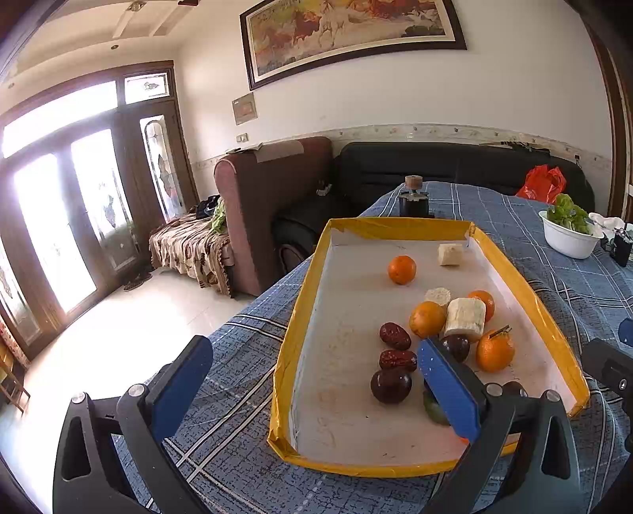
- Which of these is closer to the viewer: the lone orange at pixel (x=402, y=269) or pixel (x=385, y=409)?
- Pixel (x=385, y=409)
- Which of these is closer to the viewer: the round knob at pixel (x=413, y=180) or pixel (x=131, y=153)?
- The round knob at pixel (x=413, y=180)
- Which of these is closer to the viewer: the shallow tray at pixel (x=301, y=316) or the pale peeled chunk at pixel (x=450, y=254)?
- The shallow tray
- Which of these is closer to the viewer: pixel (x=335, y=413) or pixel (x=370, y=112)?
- Pixel (x=335, y=413)
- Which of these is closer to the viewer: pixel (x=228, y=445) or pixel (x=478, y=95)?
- Pixel (x=228, y=445)
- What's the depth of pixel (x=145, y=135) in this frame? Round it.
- Roughly 204 cm
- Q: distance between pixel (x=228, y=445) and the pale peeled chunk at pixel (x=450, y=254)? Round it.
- Roughly 31 cm
